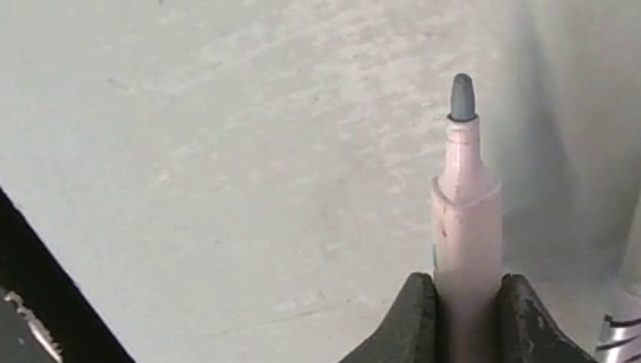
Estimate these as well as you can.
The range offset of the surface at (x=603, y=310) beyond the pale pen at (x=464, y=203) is 2.5 cm.
